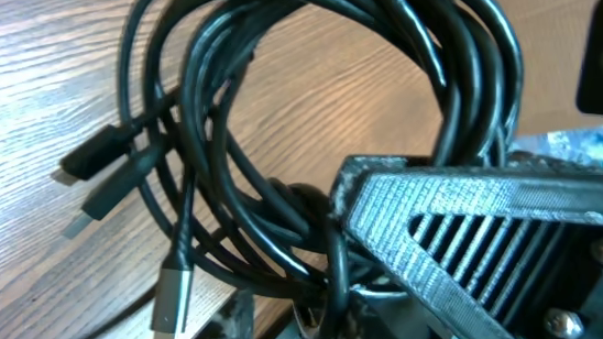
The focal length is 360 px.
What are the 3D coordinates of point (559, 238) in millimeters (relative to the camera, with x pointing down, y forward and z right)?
(17, 87, 64)

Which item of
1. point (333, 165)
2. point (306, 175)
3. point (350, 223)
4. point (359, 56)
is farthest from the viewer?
point (359, 56)

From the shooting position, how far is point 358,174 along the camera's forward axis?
83 mm

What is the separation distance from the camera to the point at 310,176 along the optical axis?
0.452 m

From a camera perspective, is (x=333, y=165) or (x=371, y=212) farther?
(x=333, y=165)

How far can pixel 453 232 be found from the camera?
85mm

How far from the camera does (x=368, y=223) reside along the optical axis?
82 millimetres

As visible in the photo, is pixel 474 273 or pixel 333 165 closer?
pixel 474 273

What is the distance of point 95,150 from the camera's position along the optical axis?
0.120m

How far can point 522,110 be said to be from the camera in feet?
2.241

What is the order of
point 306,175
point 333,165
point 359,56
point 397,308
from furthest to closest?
1. point 359,56
2. point 333,165
3. point 306,175
4. point 397,308

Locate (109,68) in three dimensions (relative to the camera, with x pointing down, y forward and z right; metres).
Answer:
(-0.090, 0.322, -0.172)

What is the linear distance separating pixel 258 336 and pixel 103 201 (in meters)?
0.314

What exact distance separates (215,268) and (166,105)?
0.185ft

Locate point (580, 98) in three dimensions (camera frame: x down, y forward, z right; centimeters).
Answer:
(-2.6, 12.8, 10.0)

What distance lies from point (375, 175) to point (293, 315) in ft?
1.152

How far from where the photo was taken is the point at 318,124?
0.467m

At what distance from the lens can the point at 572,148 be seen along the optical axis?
2.168ft

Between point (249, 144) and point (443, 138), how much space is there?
327 millimetres

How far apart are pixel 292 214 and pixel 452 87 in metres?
0.053

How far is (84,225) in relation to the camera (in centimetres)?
29.7

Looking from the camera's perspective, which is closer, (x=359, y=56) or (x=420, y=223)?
(x=420, y=223)

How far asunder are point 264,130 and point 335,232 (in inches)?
13.27
